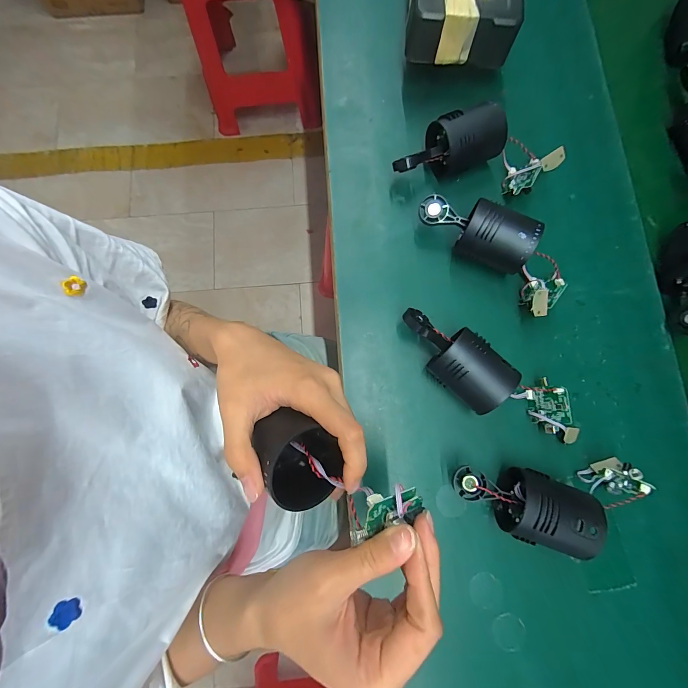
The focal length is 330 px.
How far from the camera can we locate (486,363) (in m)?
0.287

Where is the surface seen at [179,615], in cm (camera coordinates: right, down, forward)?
(-12.4, 20.4, 24.5)

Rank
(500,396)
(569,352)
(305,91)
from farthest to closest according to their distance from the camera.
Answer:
(305,91) → (569,352) → (500,396)

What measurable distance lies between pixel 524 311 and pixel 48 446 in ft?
1.345

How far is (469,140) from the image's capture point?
0.354m

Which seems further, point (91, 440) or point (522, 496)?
point (522, 496)

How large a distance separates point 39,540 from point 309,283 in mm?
1014

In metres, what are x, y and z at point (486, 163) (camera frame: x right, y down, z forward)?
(0.162, -0.206, 0.374)

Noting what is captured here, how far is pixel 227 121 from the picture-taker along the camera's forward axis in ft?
4.176

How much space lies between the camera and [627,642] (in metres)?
0.295

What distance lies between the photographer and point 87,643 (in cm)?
17.9

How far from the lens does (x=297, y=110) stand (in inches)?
48.89

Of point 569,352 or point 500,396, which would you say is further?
point 569,352

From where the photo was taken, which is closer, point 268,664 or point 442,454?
point 442,454

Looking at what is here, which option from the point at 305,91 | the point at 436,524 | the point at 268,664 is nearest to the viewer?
the point at 436,524

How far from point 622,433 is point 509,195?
277mm

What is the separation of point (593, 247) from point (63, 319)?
49.3cm

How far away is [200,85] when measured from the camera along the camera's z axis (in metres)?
1.219

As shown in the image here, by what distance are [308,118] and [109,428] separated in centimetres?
143.0

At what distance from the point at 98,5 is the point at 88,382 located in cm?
203.4

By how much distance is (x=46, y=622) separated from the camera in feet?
0.559

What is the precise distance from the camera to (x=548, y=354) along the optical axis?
0.345 metres

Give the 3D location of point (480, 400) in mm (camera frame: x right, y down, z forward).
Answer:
(121, 50, 291)
